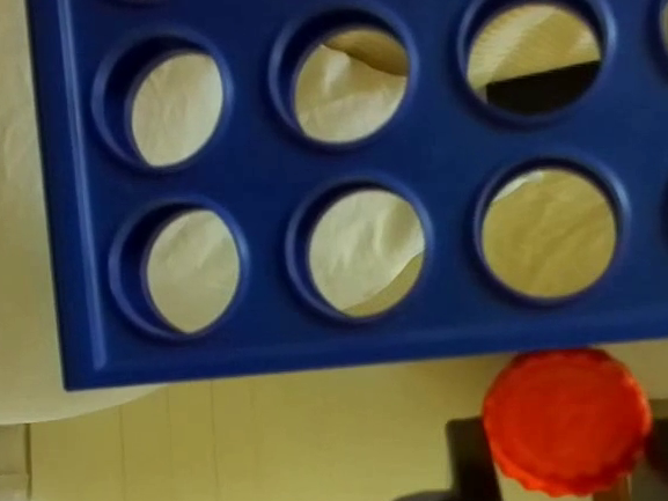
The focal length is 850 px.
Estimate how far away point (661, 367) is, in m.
1.578
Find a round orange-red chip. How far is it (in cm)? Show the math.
Location: (566, 412)
Edge pixels: (484, 427), (651, 418)
Span in the image = sqrt((651 - 484)^2 + (427 - 418)^2) = 167 px
Actual span ≈ 3.1 cm
Distance = focal length * actual span / span in the image = 850 * 3.1 / 167 = 15.8 cm
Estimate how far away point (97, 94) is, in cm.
16.5
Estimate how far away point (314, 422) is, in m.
1.616
